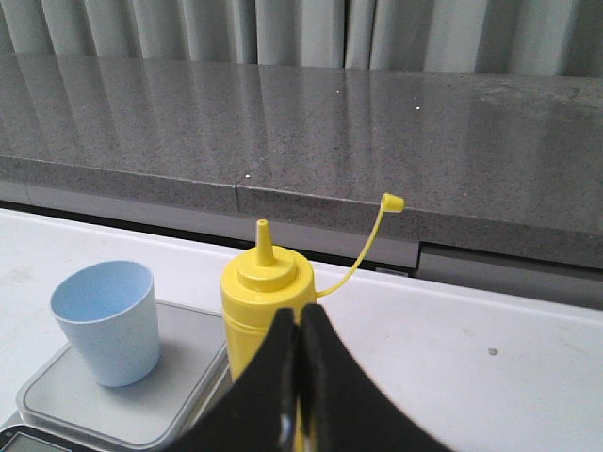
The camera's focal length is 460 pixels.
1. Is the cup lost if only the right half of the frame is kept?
yes
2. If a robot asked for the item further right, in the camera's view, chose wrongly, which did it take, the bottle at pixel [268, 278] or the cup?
the cup
